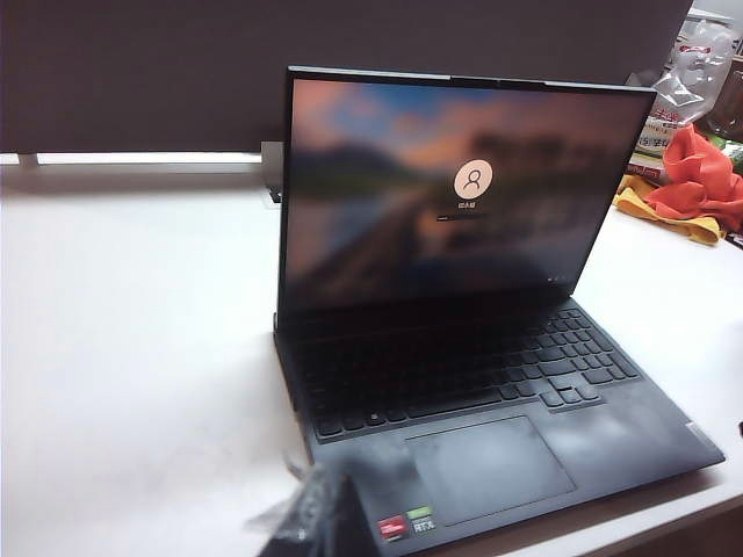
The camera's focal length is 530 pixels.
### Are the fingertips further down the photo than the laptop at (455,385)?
yes

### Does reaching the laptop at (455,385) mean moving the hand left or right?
right

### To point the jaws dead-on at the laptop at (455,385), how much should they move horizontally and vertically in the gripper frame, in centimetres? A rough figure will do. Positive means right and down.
[8, 24]

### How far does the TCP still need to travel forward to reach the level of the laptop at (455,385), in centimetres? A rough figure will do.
32

